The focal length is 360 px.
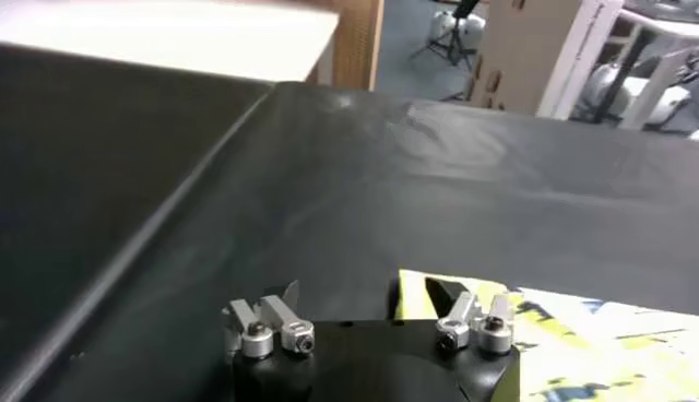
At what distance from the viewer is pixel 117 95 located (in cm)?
47.2

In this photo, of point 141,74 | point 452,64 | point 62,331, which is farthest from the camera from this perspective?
point 452,64

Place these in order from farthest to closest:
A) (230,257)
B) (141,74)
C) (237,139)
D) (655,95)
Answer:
1. (655,95)
2. (141,74)
3. (237,139)
4. (230,257)

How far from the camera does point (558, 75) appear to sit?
1059 mm

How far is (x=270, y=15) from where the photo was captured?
0.887 metres

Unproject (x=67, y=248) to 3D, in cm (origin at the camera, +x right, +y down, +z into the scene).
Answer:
(-21.4, 3.5, 27.0)

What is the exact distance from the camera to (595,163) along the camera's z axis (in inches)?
17.19

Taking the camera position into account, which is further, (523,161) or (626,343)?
(523,161)

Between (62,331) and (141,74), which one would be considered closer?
(62,331)

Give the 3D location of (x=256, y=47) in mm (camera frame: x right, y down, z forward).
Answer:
(-180, -297, 687)

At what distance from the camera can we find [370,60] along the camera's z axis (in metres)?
0.981

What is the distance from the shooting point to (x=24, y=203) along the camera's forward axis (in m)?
0.302

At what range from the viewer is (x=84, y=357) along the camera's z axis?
0.210m

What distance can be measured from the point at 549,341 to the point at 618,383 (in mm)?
41

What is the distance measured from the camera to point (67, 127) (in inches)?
15.78

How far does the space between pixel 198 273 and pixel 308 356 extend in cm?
14.9

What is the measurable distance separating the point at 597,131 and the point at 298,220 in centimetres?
45.1

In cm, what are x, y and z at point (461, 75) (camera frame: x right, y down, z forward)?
(93.4, -105.4, 298.9)

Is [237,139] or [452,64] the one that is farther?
[452,64]

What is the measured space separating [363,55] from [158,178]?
78.8 cm

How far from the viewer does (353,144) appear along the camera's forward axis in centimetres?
42.3

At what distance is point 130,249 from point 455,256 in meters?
0.260

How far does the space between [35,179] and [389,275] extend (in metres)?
0.332
